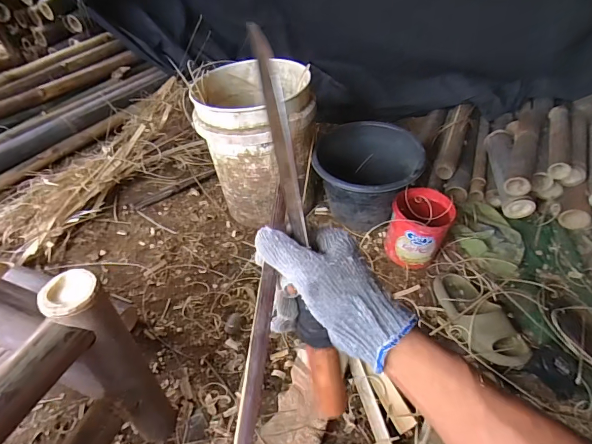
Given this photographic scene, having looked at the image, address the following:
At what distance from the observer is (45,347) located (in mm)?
429

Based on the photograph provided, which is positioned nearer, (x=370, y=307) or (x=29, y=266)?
(x=370, y=307)

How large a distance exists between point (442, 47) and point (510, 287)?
0.825m

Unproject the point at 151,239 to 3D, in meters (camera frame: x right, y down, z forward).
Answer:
(-0.406, 0.050, 1.080)

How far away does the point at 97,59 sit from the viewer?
1476mm

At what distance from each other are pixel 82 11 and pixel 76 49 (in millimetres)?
155

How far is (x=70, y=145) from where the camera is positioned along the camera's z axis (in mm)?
1306

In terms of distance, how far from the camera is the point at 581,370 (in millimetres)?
744

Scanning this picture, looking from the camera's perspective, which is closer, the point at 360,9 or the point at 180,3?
the point at 360,9

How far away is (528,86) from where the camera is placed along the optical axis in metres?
1.304

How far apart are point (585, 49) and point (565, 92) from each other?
129mm

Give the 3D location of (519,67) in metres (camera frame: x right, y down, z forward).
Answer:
(0.709, -0.492, 1.224)

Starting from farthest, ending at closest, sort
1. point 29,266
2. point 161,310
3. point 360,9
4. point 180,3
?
point 180,3 → point 360,9 → point 29,266 → point 161,310

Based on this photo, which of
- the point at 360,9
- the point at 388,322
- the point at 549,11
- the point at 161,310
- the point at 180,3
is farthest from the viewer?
the point at 180,3

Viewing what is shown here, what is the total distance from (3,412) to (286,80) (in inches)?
35.77

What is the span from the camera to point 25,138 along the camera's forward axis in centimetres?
126.2

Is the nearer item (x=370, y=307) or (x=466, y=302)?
(x=370, y=307)

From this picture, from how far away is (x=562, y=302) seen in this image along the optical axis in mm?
901

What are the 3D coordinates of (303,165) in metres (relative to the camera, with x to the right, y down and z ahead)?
(0.020, -0.144, 0.988)

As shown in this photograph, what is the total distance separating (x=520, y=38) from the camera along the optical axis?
1.194 m

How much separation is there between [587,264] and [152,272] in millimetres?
1081

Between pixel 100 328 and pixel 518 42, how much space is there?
1368mm

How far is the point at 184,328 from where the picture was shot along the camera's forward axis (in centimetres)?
86.7
